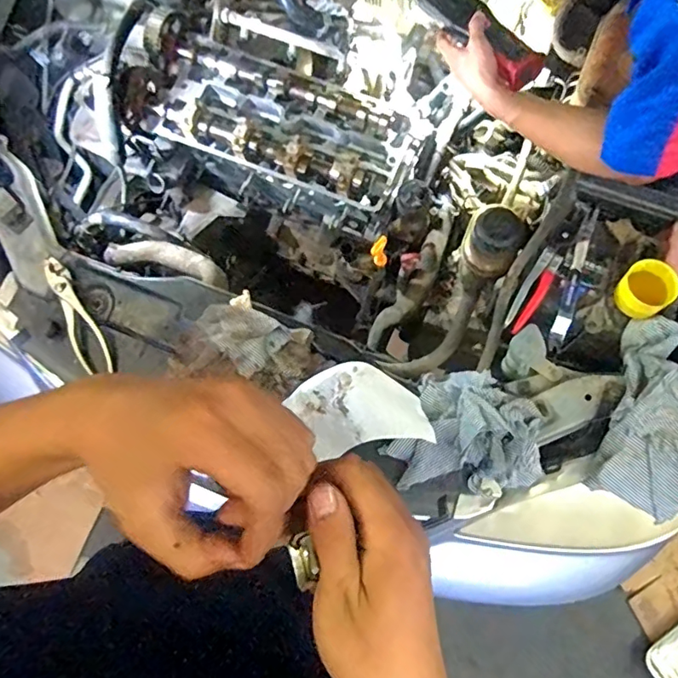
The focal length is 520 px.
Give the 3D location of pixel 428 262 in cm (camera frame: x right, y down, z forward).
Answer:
(17.0, -14.2, 97.6)

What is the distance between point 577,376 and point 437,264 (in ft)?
1.16

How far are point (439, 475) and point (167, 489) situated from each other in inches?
20.06

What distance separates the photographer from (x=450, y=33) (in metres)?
0.81

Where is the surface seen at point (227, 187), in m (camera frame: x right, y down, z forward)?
(-0.219, -0.302, 1.089)

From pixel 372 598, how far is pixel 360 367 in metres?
0.46

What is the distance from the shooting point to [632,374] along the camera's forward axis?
0.69 metres

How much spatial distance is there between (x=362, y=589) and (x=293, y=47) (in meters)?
0.95

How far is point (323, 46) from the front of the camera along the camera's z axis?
94.2 cm

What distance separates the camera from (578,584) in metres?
0.83

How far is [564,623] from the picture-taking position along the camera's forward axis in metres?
1.37

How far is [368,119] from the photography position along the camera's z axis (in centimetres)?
89.1

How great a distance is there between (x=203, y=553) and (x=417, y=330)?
0.88 metres

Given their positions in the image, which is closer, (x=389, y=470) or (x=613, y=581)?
(x=389, y=470)

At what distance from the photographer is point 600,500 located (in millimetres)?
715

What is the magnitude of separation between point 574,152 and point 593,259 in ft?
0.52

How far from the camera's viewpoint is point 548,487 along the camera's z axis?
2.277ft

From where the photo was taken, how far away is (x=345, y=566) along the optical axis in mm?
274

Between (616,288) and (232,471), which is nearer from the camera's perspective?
(232,471)

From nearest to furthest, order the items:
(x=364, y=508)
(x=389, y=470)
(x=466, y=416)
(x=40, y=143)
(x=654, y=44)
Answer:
1. (x=364, y=508)
2. (x=654, y=44)
3. (x=466, y=416)
4. (x=389, y=470)
5. (x=40, y=143)

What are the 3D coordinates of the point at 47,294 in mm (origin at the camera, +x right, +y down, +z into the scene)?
(-446, -67, 854)

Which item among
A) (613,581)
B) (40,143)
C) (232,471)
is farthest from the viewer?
(40,143)
